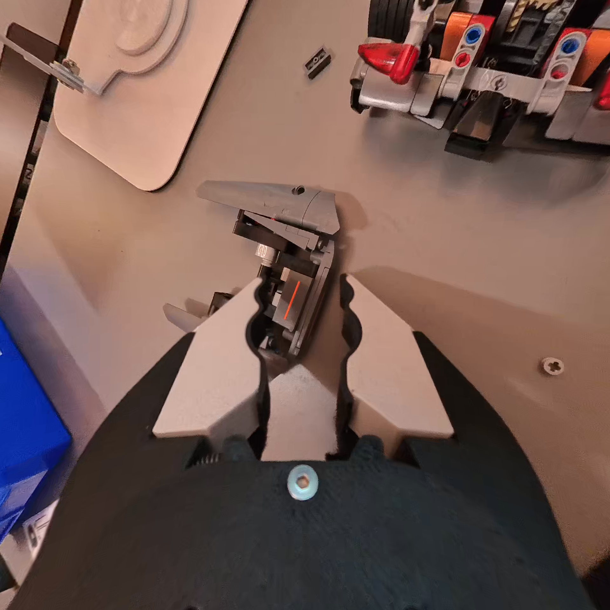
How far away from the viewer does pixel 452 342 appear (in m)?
0.135

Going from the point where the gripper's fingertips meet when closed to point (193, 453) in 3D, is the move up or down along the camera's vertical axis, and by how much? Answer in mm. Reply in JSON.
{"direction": "down", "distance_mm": 49}

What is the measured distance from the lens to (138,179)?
204 mm

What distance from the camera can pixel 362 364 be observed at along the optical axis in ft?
0.261

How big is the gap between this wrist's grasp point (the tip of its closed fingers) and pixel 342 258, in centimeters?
2.6

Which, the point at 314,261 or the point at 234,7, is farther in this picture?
the point at 234,7

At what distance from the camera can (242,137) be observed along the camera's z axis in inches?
6.89

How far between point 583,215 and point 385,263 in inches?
3.42

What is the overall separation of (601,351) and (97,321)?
1.122 feet

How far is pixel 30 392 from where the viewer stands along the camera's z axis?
9.86 inches

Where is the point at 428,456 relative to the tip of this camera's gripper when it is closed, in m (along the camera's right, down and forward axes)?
(0.027, 0.049, -0.095)

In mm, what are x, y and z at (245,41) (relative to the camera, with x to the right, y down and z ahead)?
(-40, -177, 172)

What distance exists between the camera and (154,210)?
0.671 ft

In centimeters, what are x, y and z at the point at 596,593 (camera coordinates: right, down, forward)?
(12.7, 12.6, 11.2)

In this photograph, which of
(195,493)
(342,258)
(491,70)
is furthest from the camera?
(342,258)

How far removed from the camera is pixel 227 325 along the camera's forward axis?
96mm

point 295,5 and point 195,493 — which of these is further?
point 295,5

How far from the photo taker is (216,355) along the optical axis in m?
0.083

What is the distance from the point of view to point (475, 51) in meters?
0.096

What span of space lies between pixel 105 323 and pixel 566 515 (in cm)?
33.0

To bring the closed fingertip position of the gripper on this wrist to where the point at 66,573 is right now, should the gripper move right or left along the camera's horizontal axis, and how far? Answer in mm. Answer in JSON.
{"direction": "left", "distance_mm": 38}

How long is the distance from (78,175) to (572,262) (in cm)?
36.4

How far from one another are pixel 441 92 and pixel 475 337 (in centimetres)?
11.1

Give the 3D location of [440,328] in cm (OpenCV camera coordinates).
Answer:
(7.2, 1.2, 13.7)

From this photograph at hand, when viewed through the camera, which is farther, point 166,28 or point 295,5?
point 166,28

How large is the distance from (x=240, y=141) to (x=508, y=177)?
160mm

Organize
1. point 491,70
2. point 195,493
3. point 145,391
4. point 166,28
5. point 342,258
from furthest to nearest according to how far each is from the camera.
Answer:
point 166,28 > point 342,258 > point 491,70 > point 145,391 > point 195,493
